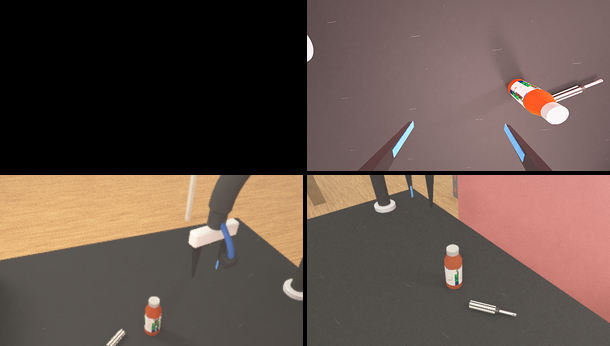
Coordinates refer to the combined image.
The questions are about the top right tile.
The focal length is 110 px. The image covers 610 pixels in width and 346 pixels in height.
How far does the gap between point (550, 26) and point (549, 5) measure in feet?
0.129

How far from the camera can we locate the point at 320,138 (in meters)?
0.352

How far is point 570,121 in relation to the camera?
0.997ft

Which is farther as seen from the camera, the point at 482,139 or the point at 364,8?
the point at 482,139

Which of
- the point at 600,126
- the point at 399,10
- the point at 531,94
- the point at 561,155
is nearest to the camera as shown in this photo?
the point at 531,94

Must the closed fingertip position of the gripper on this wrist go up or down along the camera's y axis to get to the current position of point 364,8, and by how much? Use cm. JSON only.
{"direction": "up", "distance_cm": 19.9}

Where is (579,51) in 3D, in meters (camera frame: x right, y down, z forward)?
(0.270, -0.076, 0.250)

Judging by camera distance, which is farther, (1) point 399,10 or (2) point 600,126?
(2) point 600,126

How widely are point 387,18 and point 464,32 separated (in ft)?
0.553

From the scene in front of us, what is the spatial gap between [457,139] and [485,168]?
14.7 cm

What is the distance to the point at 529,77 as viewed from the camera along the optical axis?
0.271 metres

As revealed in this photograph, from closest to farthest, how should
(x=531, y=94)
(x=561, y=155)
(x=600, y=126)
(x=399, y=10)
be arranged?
1. (x=531, y=94)
2. (x=399, y=10)
3. (x=600, y=126)
4. (x=561, y=155)

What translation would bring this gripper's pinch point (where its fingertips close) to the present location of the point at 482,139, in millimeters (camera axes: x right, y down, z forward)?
(71, 127, 235)

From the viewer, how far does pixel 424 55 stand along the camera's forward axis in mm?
264

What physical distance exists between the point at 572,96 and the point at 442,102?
13.07 inches

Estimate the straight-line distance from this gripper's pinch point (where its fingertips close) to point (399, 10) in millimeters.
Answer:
270

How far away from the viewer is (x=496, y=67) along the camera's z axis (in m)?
0.267

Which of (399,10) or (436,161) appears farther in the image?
(436,161)

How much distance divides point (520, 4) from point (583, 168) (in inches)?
20.44

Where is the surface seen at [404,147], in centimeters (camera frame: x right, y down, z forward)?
(-17.0, 19.5, 35.1)

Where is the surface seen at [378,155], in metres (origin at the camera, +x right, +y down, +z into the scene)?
(-0.044, 0.038, 0.061)

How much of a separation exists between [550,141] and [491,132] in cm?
17.4

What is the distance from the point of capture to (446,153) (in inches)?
13.89

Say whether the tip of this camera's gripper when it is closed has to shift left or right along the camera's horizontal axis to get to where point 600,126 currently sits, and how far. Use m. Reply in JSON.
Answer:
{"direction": "right", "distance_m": 0.386}

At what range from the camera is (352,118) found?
32.5 centimetres

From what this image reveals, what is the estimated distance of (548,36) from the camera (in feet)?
0.797

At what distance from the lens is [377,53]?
26.6 cm
